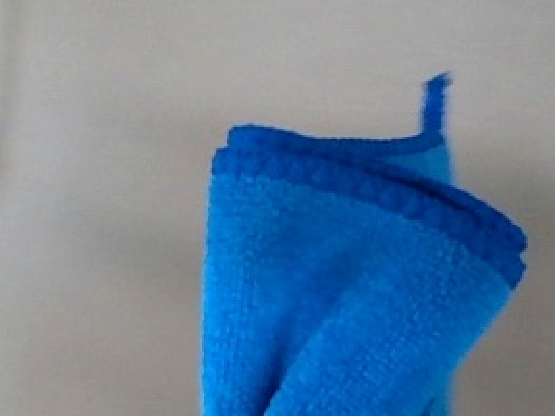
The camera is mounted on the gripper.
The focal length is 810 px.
So which is further, the point at (381, 344) or the point at (192, 80)? Reply in plain English.
Of the two, the point at (381, 344) and the point at (192, 80), the farther is the point at (192, 80).

Is the point at (279, 182) or the point at (506, 57) the nearer one? Reply in plain English.
Looking at the point at (279, 182) and the point at (506, 57), the camera sits closer to the point at (279, 182).

what is distance of the point at (508, 159) to the camera
Reply in plain English.
The point at (508, 159) lies at roughly 41.0 centimeters from the camera.

How far is the point at (248, 373) from where the picture was taken? Reply in plain English.
The camera is separated from the point at (248, 373) by 14.4 centimeters.

